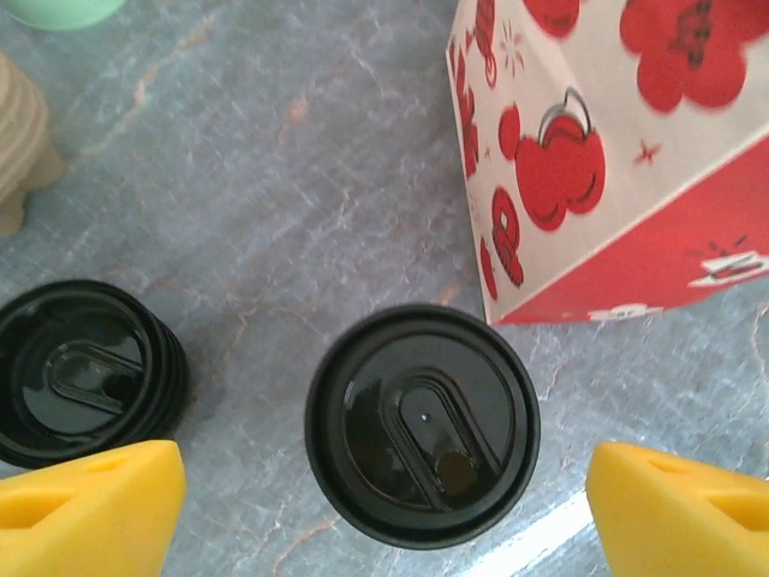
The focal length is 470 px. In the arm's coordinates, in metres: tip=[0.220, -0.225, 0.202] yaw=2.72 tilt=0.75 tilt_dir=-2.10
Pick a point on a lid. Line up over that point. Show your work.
Lid: at (423, 415)
Where the gripper would land: (368, 450)
Gap right in the image ~ 0.019 m
Gap up in the image ~ 0.012 m
Image right, in the arm's axes = (cos(yaw), sin(yaw)) = (cos(2.72), sin(2.72)) = (-0.912, 0.409)
Image up, in the arm's axes = (-sin(yaw), cos(yaw)) = (-0.409, -0.912)
Move = gap right * image right + gap up * image up = 0.019 * (-0.912, 0.409) + 0.012 * (-0.409, -0.912) = (-0.022, -0.003) m
Target = tip + move = (0.220, -0.225) + (-0.022, -0.003) = (0.198, -0.228) m
Distance to move = sqrt((-0.022)**2 + (-0.003)**2) = 0.022 m
Already lined up (within 0.02 m)? 0.022 >= 0.02, so no
